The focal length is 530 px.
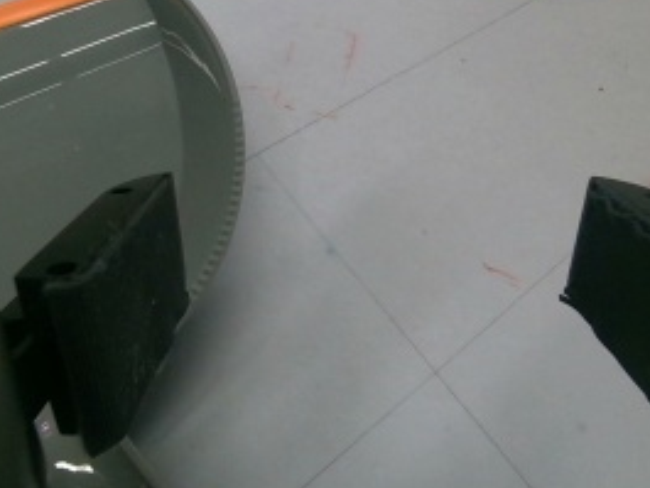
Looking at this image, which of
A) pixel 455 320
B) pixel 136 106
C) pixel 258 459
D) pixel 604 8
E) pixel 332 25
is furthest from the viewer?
pixel 604 8

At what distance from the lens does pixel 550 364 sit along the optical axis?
16.2 centimetres

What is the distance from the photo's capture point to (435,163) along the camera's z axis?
0.188m

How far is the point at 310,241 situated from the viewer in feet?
0.559

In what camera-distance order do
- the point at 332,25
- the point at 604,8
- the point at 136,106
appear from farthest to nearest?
the point at 604,8
the point at 332,25
the point at 136,106

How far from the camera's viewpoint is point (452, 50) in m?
0.212

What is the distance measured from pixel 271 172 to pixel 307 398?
0.075 metres

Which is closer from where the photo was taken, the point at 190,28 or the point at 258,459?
the point at 258,459

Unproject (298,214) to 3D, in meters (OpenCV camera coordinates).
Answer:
(-0.009, -0.009, 0.174)

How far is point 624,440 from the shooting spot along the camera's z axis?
0.154 meters

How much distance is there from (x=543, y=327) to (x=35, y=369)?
0.471 ft

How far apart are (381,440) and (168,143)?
0.381 ft

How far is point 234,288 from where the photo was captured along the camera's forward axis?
6.36 inches

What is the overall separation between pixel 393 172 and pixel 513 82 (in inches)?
2.71

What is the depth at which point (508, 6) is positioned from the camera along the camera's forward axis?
0.744ft

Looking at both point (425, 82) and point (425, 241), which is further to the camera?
point (425, 82)

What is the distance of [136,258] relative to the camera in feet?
0.283

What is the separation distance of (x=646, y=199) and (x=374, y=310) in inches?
3.45

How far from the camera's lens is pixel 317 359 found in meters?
0.155

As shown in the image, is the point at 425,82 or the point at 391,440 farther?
the point at 425,82

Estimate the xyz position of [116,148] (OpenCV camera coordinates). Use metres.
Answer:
(-0.068, -0.031, 0.177)

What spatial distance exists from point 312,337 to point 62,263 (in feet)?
0.302

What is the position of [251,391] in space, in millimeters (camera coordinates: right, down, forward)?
(-21, 41, 149)
